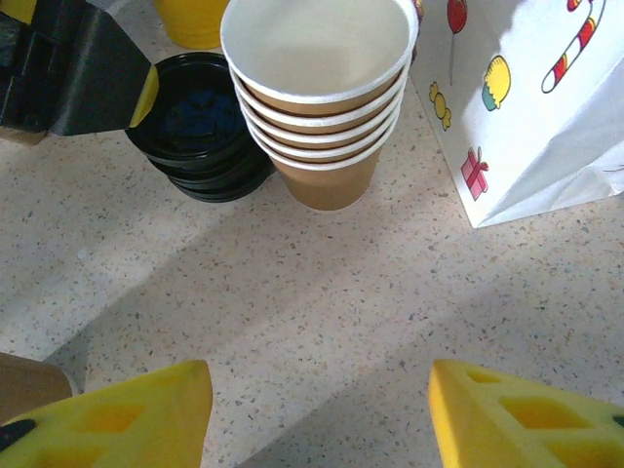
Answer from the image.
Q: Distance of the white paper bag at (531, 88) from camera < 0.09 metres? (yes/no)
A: No.
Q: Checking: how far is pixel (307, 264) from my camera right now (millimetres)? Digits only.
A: 279
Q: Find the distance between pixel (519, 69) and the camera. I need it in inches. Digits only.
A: 7.4
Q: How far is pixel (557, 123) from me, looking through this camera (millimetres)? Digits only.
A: 171
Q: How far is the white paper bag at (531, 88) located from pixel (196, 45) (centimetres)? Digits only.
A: 29.9
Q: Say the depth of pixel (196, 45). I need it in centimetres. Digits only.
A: 35.8
